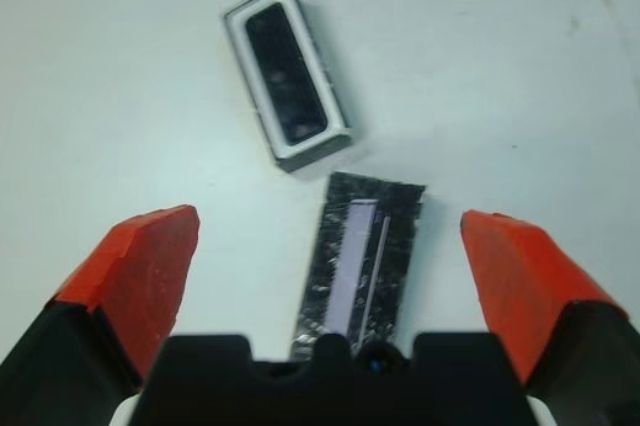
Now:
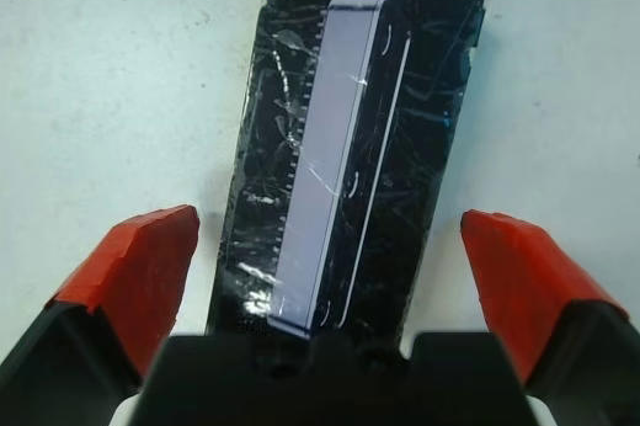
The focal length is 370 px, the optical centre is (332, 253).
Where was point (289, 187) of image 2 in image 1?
[331, 283]
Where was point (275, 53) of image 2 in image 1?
[327, 222]
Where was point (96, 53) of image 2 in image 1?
[243, 215]
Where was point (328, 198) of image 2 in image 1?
[350, 288]
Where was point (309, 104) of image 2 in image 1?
[341, 244]
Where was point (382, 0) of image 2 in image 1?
[375, 200]
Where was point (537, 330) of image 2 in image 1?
on the gripper
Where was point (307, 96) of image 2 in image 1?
[340, 241]
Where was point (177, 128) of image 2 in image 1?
[280, 250]
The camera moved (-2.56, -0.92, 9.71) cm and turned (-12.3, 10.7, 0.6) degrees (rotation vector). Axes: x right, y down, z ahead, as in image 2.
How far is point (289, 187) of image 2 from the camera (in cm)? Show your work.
In image 1: (331, 283)
Lens distortion: small
Without the rotation = (331, 283) rotated by (12.3, -10.7, -0.6) degrees = (260, 203)
Parallax in x = 260 - 289 = -29 px
Pixels from centre = 260 - 332 = -72 px
Depth = (focal length * move right - pixels from centre * move ahead) / parallax = (370 * (-2.56) - (-72) * 9.71) / (-29) = (-947.2 - (-699.12)) / (-29) = -248.08 / (-29) = 8.6 cm
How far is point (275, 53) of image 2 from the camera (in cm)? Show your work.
In image 1: (327, 222)
Lens distortion: small
Without the rotation = (327, 222) rotated by (12.3, -10.7, -0.6) degrees = (254, 138)
Parallax in y = 138 - 53 = 85 px
Pixels from centre = 138 - 253 = -115 px
Depth = (focal length * move down - pixels from centre * move ahead) / parallax = (370 * (-0.92) - (-115) * 9.71) / 85 = (-340.4 - (-1116.65)) / 85 = 776.25 / 85 = 9.1 cm
